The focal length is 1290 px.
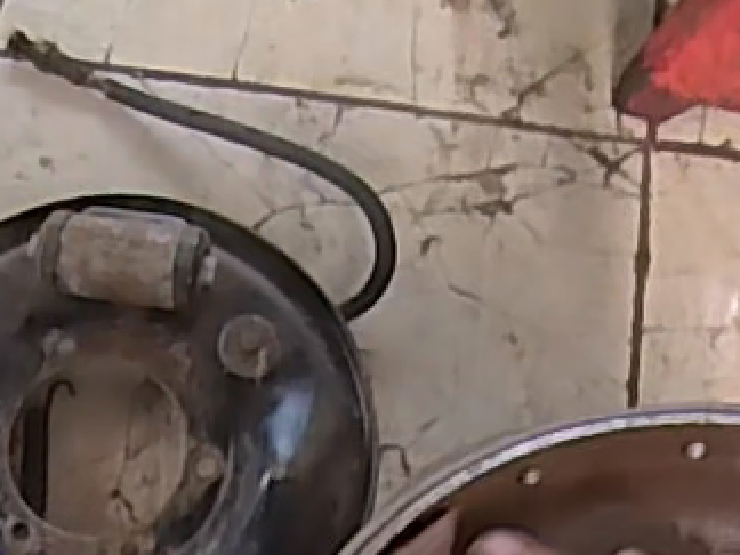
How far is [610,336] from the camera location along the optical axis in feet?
2.419

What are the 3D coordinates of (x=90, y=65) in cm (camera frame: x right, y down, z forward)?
(-17.2, -13.1, 78.2)

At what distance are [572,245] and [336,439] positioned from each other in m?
0.202

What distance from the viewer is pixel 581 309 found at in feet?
2.437

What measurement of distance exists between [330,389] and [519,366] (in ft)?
0.395

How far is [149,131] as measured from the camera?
2.510ft

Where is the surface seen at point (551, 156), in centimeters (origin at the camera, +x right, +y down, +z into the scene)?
(10.1, -6.9, 78.9)

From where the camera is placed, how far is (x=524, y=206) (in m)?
0.772

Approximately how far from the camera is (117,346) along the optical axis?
659 mm

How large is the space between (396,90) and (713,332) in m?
0.227

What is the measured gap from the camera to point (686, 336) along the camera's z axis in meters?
0.744

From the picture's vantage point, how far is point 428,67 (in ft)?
2.644

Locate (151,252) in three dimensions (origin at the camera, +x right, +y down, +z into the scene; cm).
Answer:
(-10.8, -1.3, 62.7)

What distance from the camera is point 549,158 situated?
0.787m

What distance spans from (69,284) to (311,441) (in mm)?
144

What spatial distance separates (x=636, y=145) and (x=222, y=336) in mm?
292

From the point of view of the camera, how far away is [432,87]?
80.1cm
